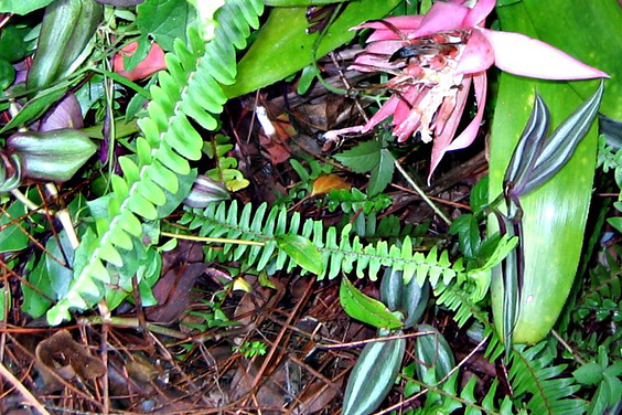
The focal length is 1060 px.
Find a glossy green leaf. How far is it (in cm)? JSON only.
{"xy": [542, 205], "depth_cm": 67.7}
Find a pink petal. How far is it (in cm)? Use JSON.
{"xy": [535, 57], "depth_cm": 62.6}
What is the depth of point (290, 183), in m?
0.805
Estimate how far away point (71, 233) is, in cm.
71.2
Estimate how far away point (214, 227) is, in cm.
71.9
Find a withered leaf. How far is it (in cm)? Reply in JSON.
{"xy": [66, 360], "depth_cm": 71.4}
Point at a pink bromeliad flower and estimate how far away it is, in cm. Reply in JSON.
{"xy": [454, 60], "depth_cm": 65.0}
